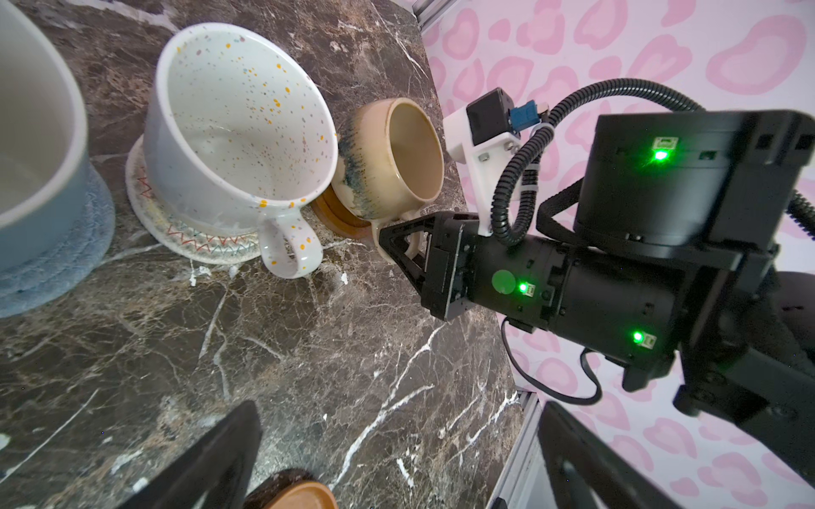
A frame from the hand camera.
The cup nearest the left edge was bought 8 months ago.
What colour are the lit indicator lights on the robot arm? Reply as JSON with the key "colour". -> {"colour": "green"}
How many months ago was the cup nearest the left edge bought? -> It was bought 8 months ago.
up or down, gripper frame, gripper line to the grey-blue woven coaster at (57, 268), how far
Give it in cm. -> Up by 1.3 cm.
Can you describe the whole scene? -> Several cups stand on coasters on a dark, veined marble-look surface. A black robot arm with green lights reaches in from the right, with its gripper beside one of the cups. A pale backdrop with a pink pattern is visible beyond the surface.
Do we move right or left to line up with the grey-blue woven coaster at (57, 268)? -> Left.
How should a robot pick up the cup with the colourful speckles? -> Grip it gently by its handle or rim and keep it upright so that it doesn't chip or tip over.
